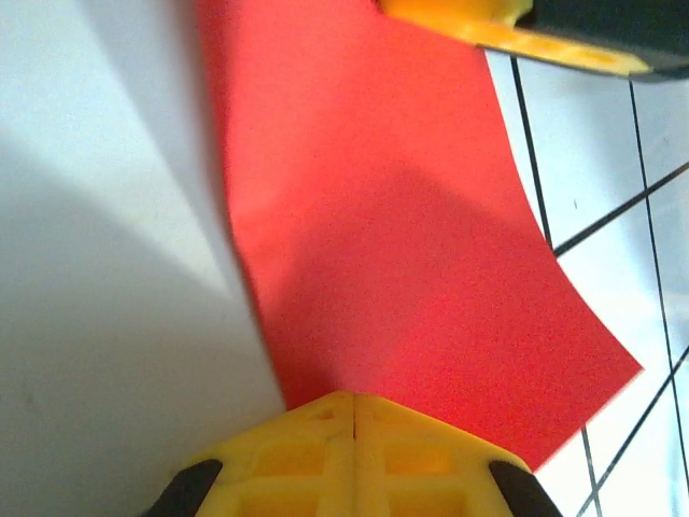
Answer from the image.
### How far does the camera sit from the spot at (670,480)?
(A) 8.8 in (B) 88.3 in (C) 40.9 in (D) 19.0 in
A

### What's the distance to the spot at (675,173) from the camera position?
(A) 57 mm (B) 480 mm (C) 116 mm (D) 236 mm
D

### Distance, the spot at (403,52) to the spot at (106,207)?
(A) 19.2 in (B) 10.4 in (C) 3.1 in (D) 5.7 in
C

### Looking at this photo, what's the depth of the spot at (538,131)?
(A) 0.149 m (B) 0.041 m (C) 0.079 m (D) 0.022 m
A

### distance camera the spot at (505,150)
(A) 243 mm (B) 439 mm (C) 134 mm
C

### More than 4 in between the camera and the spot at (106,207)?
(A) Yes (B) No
B

